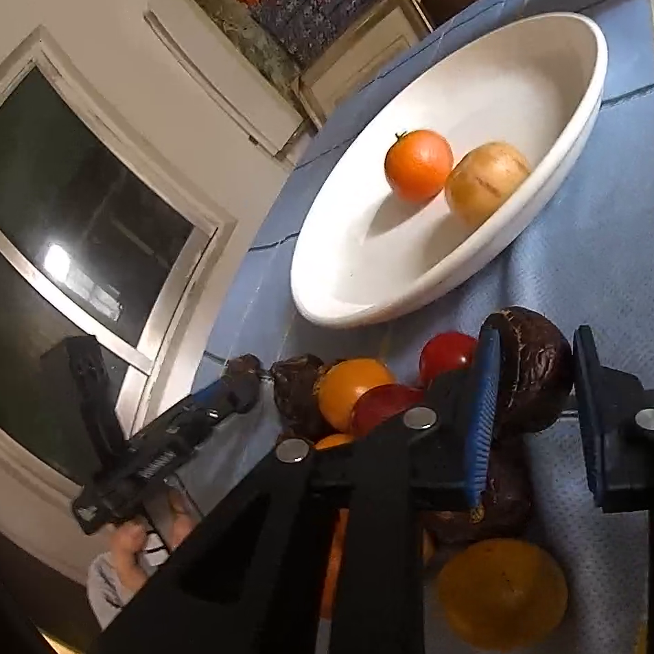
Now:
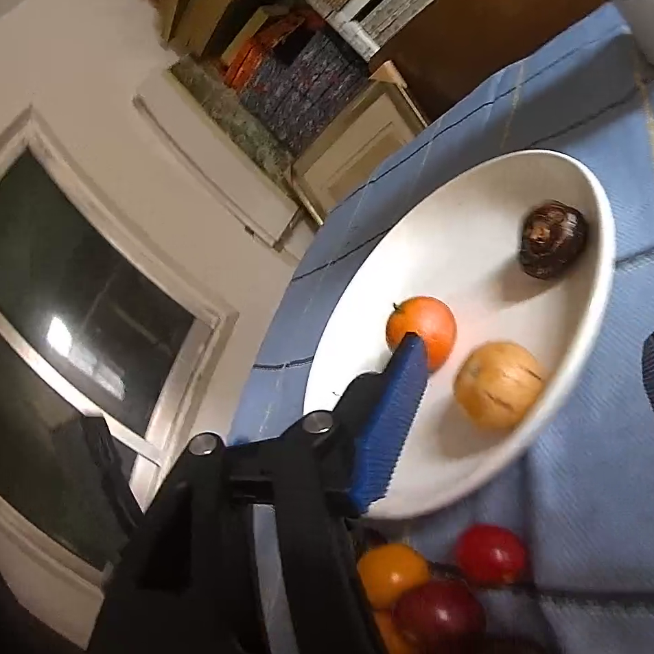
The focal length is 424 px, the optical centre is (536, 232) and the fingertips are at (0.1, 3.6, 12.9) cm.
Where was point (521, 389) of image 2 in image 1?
[509, 175]
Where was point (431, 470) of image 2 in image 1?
[413, 283]
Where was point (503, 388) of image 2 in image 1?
[492, 173]
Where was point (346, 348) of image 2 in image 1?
[343, 200]
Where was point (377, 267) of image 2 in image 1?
[379, 125]
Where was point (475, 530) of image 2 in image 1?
[442, 337]
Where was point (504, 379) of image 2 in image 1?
[495, 164]
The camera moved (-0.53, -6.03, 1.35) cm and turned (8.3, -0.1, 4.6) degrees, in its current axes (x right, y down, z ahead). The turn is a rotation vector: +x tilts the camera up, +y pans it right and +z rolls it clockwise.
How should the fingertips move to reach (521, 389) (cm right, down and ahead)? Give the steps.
Match in image 1: (509, 175)
Lens distortion: small
Corrected for the turn = (509, 175) rotated by (-8.3, 0.1, -4.6) degrees = (508, 239)
Parallax in y = 239 - 389 = -150 px
Pixels from centre = 239 - 232 = 7 px
Depth = (focal length * move down - pixels from centre * move ahead) / parallax = (424 * (-6.03) - 7 * 1.35) / (-150) = (-2556.72 - 9.45) / (-150) = -2566.17 / (-150) = 17.1 cm
Right of the camera ≈ -0.7 cm
Down from the camera ≈ 6.7 cm
From the fingertips = (right, down, depth) - fingertips = (-0.7, 6.7, 17.1) - (0.1, 3.6, 12.9) = (-0.8, 3.1, 4.2) cm
If I closed now, would that point be between the fingertips? no
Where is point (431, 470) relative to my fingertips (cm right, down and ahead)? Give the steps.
Match in image 1: (413, 283)
Lens distortion: too large to triangulate
Estimated depth ≈ 19.1 cm
Right of the camera ≈ -5.5 cm
Down from the camera ≈ 12.4 cm
From the fingertips = (right, down, depth) - fingertips = (-5.5, 12.4, 19.1) - (0.1, 3.6, 12.9) = (-5.6, 8.8, 6.2) cm
If I closed now, would that point be between the fingertips? no
